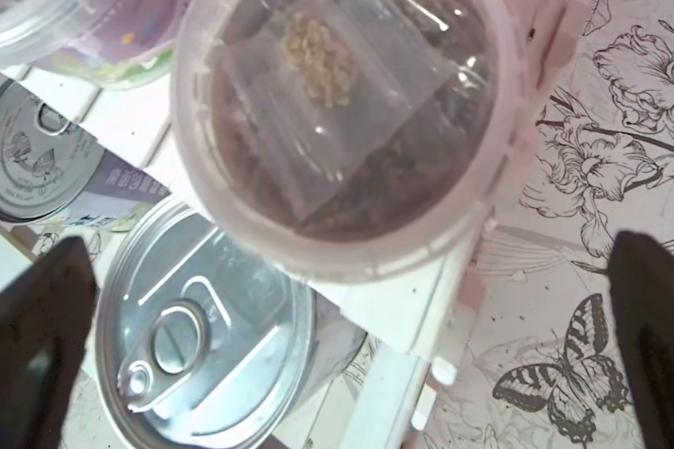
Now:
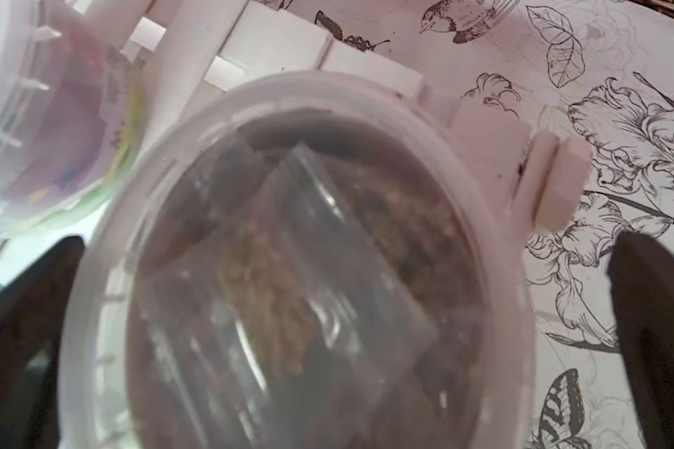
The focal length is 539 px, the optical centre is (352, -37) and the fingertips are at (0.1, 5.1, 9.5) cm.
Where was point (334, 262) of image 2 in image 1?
[374, 31]
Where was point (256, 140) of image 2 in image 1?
out of view
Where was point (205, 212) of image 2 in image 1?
[271, 3]
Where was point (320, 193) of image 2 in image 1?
out of view
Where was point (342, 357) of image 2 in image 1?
[380, 90]
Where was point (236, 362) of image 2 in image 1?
[298, 102]
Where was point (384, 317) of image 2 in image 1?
[413, 63]
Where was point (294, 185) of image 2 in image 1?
out of view
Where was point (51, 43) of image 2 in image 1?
out of view
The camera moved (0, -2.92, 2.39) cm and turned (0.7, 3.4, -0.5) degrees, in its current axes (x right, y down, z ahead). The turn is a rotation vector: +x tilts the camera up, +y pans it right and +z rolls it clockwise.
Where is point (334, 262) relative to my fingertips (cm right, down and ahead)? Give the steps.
Match in image 1: (374, 31)
Lens distortion: small
Corrected for the turn = (374, 31) rotated by (-0.7, -3.4, 0.5) degrees = (341, 38)
Parallax in y = 38 - 262 = -224 px
Pixels from centre = 38 - (-37) = 75 px
Depth = (focal length * move down - pixels from centre * move ahead) / parallax = (539 * (-2.92) - 75 * 2.39) / (-224) = (-1573.88 - 179.25) / (-224) = -1753.13 / (-224) = 7.8 cm
Right of the camera ≈ -0.3 cm
Down from the camera ≈ 4.0 cm
Offset = (right, down, depth) - fingertips = (-0.3, 4.0, 7.8) - (0.1, 5.1, 9.5) = (-0.4, -1.1, -1.7) cm
Between the fingers? maybe
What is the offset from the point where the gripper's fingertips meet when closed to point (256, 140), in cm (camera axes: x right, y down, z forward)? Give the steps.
Match in image 1: out of view, so can't triangulate
Depth ≈ 9.1 cm
Right of the camera ≈ -1.6 cm
Down from the camera ≈ 2.8 cm
Offset = (right, down, depth) - fingertips = (-1.6, 2.8, 9.1) - (0.1, 5.1, 9.5) = (-1.7, -2.3, -0.4) cm
Between the fingers? no
